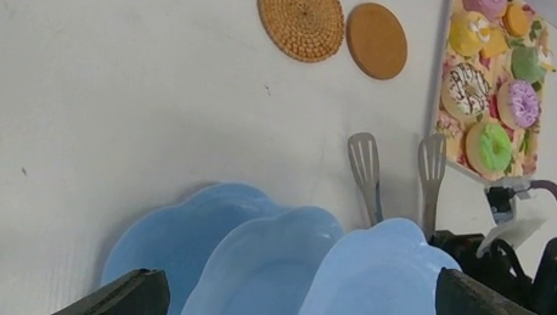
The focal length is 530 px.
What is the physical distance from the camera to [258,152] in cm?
50.3

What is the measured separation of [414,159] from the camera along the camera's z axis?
61.8 centimetres

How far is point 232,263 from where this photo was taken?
0.346m

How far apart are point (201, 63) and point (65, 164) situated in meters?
0.150

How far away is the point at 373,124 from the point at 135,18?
271mm

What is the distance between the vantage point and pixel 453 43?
680 millimetres

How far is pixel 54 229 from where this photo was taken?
39.7 centimetres

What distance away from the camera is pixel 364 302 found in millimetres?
289

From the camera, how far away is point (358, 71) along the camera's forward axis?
0.590 meters

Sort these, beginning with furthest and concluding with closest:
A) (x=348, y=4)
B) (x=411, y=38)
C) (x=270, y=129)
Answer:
(x=411, y=38), (x=348, y=4), (x=270, y=129)

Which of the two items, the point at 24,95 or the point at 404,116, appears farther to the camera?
the point at 404,116

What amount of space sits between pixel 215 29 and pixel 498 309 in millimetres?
436

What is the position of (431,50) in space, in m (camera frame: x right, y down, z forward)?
(0.190, -0.131, 0.663)

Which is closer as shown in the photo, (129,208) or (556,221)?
(129,208)

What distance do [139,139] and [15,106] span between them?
93mm

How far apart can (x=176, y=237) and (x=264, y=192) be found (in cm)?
10.5

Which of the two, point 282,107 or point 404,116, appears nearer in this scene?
point 282,107

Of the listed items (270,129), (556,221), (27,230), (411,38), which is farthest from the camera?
(556,221)

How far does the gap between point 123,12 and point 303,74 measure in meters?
0.182

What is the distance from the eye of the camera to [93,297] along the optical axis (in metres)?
0.115

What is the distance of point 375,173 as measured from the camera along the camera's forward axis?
22.77 inches

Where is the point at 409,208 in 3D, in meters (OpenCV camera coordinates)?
(0.151, 0.059, 0.600)

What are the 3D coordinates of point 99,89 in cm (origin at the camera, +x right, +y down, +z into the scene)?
(-14.2, -5.3, 43.4)
